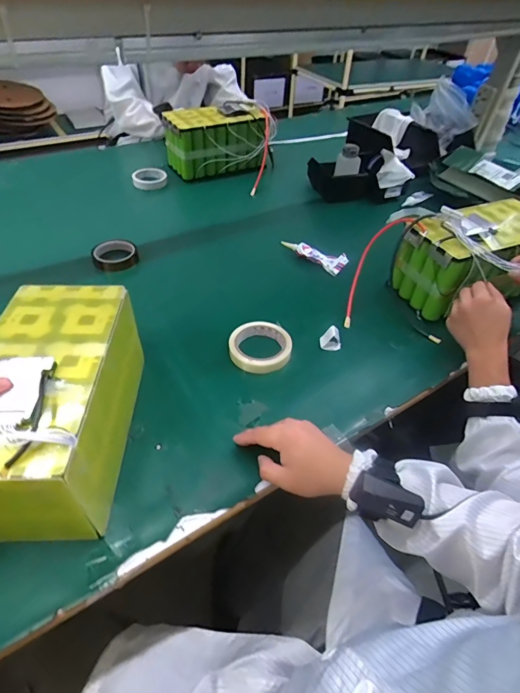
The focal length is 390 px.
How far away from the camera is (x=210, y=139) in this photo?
1.010 metres

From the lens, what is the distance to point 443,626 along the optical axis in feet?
1.154

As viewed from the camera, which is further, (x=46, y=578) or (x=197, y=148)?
(x=197, y=148)

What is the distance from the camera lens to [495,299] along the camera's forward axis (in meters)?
0.587

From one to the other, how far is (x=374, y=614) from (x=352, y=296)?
1.569 feet

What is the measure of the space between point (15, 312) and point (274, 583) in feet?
2.478

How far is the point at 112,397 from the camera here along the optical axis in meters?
0.465

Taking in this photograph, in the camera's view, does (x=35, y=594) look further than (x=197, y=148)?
No

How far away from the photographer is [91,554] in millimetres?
434

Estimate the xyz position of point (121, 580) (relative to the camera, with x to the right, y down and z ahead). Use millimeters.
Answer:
(-148, 249, 420)

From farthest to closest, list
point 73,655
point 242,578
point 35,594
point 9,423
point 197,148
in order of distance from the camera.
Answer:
1. point 197,148
2. point 242,578
3. point 73,655
4. point 35,594
5. point 9,423

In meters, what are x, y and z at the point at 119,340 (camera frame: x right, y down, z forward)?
(-0.178, -0.008, 0.498)

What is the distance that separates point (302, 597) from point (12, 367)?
507 mm

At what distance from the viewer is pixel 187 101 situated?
4.393 ft

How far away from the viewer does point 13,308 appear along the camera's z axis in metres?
0.492

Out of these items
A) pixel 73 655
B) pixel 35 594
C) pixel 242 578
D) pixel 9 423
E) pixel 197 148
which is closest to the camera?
pixel 9 423

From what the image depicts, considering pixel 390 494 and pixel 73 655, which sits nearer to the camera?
pixel 390 494

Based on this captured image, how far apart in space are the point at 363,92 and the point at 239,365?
6.037ft

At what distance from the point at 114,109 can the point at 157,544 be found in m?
1.314

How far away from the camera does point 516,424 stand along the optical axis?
56.5cm

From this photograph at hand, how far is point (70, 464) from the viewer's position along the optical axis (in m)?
0.355

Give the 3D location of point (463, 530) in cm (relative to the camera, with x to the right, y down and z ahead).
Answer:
(20.0, 18.1, 38.7)

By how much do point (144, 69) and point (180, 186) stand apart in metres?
0.436
